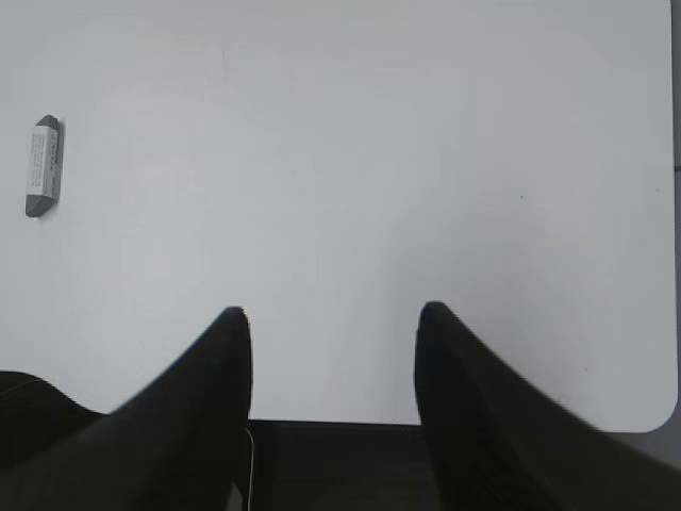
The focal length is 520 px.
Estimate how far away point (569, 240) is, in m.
0.366
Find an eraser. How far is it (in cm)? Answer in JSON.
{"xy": [44, 169], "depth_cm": 32.6}
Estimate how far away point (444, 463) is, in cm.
10.1
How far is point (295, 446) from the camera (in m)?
0.375
